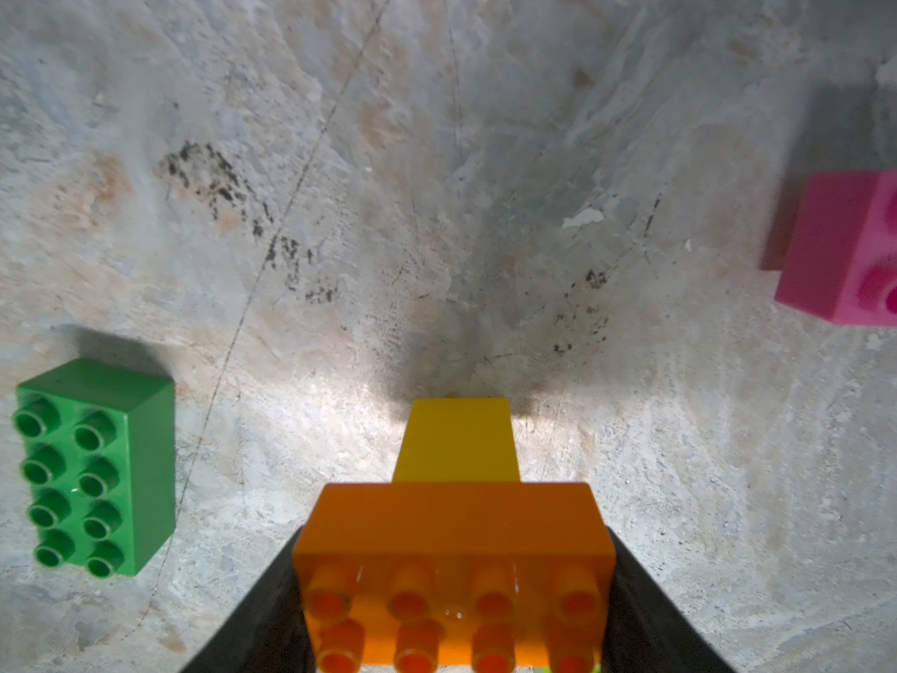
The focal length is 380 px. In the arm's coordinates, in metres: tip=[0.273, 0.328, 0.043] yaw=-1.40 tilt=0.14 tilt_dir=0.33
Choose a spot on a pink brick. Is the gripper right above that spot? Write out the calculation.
Pink brick: at (887, 250)
Spot straight below the gripper: (459, 548)
Error right in the image ~ 0.093 m
Error up in the image ~ 0.068 m
Image right, in the arm's axes = (cos(yaw), sin(yaw)) = (cos(-1.40), sin(-1.40)) = (0.170, -0.985)
Image up, in the arm's axes = (-sin(yaw), cos(yaw)) = (0.985, 0.170)
Move = error right * image right + error up * image up = 0.093 * (0.170, -0.985) + 0.068 * (0.985, 0.170) = (0.083, -0.080) m
Goal = tip + move = (0.273, 0.328) + (0.083, -0.080) = (0.356, 0.248) m
Distance to move = sqrt(0.083**2 + (-0.080)**2) = 0.115 m
Lined up (within 0.02 m)? 0.115 >= 0.02, so no
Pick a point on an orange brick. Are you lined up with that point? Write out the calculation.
Orange brick: at (445, 573)
Spot straight below the gripper: (459, 548)
Error right in the image ~ -0.002 m
Error up in the image ~ 0.016 m (measured in the arm's xy plane; from this camera angle, the point appears below the landing spot)
Image right, in the arm's axes = (cos(yaw), sin(yaw)) = (cos(-1.40), sin(-1.40)) = (0.170, -0.985)
Image up, in the arm's axes = (-sin(yaw), cos(yaw)) = (0.985, 0.170)
Move = error right * image right + error up * image up = -0.002 * (0.170, -0.985) + 0.016 * (0.985, 0.170) = (0.015, 0.005) m
Goal = tip + move = (0.273, 0.328) + (0.015, 0.005) = (0.288, 0.333) m
Distance to move = sqrt(0.015**2 + 0.005**2) = 0.016 m
Lined up (within 0.02 m)? 0.016 < 0.02, so yes
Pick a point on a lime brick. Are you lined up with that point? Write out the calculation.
Lime brick: at (95, 416)
Spot straight below the gripper: (459, 548)
Error right in the image ~ -0.105 m
Error up in the image ~ 0.022 m
Image right, in the arm's axes = (cos(yaw), sin(yaw)) = (cos(-1.40), sin(-1.40)) = (0.170, -0.985)
Image up, in the arm's axes = (-sin(yaw), cos(yaw)) = (0.985, 0.170)
Move = error right * image right + error up * image up = -0.105 * (0.170, -0.985) + 0.022 * (0.985, 0.170) = (0.004, 0.107) m
Goal = tip + move = (0.273, 0.328) + (0.004, 0.107) = (0.277, 0.435) m
Distance to move = sqrt(0.004**2 + 0.107**2) = 0.107 m
Lined up (within 0.02 m)? 0.107 >= 0.02, so no
